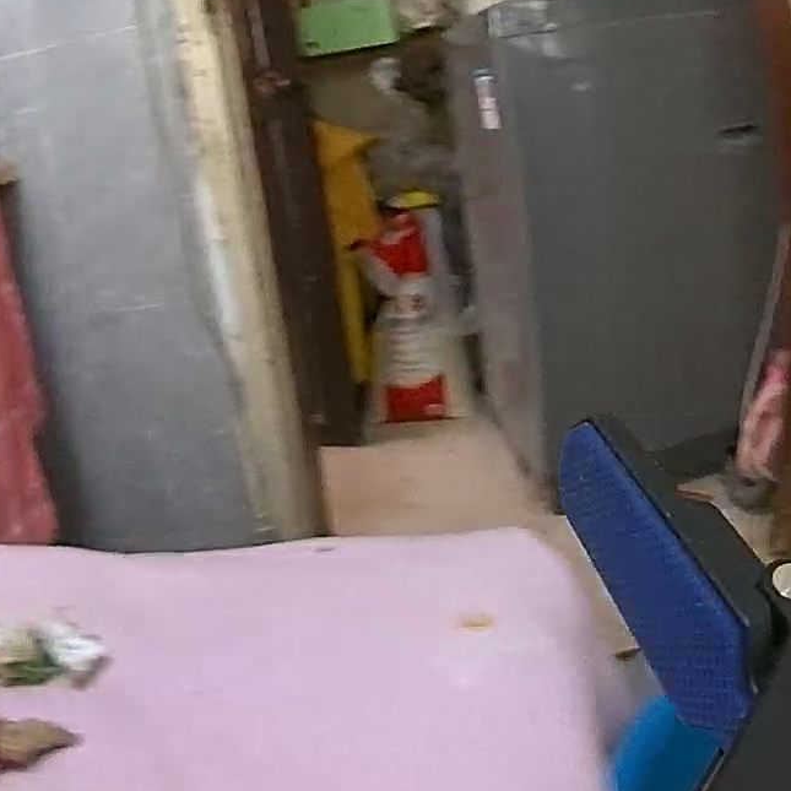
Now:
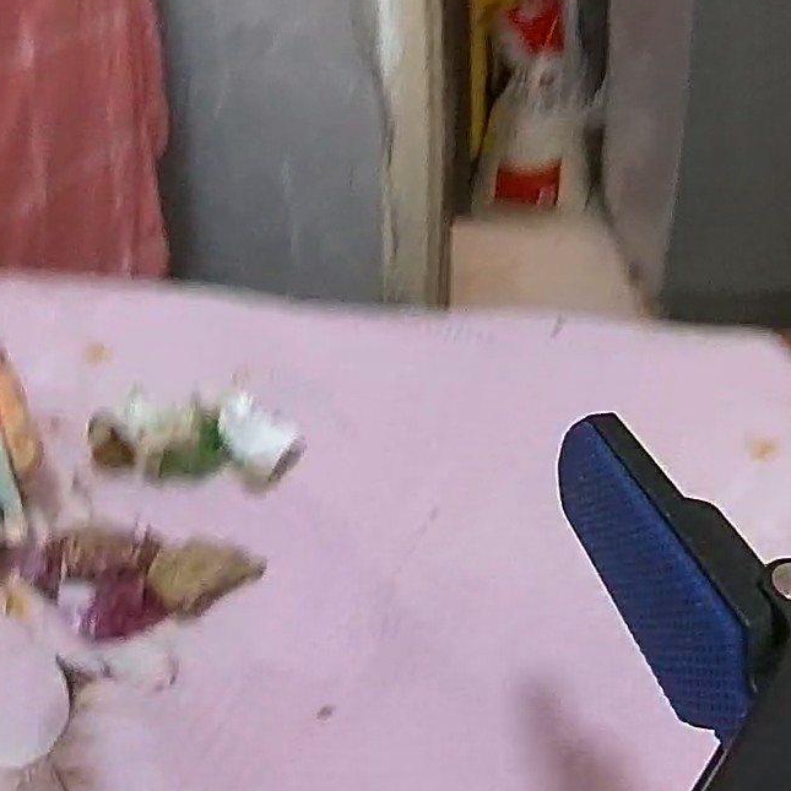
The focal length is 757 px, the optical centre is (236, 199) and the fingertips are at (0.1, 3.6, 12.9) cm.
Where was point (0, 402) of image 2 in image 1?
out of view
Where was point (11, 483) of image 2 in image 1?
out of view
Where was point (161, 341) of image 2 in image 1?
[20, 586]
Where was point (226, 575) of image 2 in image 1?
[51, 741]
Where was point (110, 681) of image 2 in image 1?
out of view
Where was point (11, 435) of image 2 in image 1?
out of view
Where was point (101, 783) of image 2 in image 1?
out of view
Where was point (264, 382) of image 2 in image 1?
[85, 612]
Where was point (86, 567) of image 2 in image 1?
out of view
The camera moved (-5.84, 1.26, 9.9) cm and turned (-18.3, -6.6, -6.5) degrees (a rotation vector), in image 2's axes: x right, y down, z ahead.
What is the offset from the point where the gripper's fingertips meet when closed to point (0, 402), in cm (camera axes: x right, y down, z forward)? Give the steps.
Same point in image 1: out of view, so can't triangulate
Estimated depth ≈ 24.4 cm
Right of the camera ≈ -8.1 cm
Down from the camera ≈ 7.0 cm
Offset = (right, down, depth) - fingertips = (-8.1, 7.0, 24.4) - (0.1, 3.6, 12.9) = (-8.2, 3.4, 11.5) cm
If I closed now, would that point be between the fingertips? no
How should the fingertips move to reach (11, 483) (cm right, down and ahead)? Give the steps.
Same point in image 1: out of view, so can't triangulate
Estimated depth ≈ 21.7 cm
Right of the camera ≈ -7.0 cm
Down from the camera ≈ 8.9 cm
Offset = (right, down, depth) - fingertips = (-7.0, 8.9, 21.7) - (0.1, 3.6, 12.9) = (-7.1, 5.3, 8.8) cm
If I closed now, would that point be between the fingertips? no
